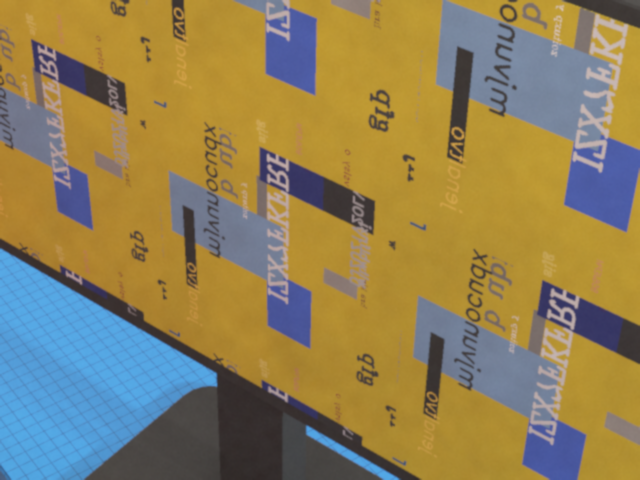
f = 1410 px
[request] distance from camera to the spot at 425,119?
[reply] 67 cm
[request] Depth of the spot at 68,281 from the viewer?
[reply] 95 cm
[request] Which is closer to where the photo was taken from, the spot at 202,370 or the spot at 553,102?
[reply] The spot at 553,102
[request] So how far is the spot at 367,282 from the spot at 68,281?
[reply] 28 cm
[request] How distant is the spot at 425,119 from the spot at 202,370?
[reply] 47 cm
